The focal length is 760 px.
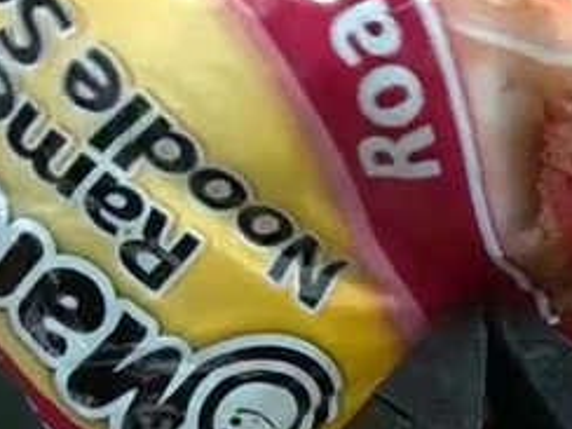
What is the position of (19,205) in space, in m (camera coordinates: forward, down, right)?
(0.097, -0.001, -0.031)

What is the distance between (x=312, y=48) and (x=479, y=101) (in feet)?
0.065

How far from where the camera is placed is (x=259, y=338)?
0.094 metres

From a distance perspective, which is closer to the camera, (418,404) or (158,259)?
(418,404)

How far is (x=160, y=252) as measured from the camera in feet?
0.309

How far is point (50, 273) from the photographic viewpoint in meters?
0.098

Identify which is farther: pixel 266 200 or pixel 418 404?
pixel 266 200

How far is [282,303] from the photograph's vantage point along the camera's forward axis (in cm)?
9.3

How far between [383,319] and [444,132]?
0.024 meters

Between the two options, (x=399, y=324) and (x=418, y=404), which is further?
(x=399, y=324)

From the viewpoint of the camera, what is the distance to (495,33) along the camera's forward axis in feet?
0.267

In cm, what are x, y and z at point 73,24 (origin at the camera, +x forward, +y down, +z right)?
(9.2, -2.2, -2.3)

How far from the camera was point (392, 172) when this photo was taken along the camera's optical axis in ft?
0.295

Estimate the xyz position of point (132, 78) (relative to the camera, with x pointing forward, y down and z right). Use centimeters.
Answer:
(9.2, -1.5, -1.7)

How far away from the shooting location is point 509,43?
0.267 feet

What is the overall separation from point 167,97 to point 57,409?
1.64 inches

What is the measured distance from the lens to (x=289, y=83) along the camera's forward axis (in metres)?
0.089

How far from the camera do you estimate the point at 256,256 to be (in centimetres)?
9.4

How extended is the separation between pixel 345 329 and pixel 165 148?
0.099 feet

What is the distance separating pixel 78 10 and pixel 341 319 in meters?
0.047

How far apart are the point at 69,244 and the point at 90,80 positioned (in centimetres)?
1.9
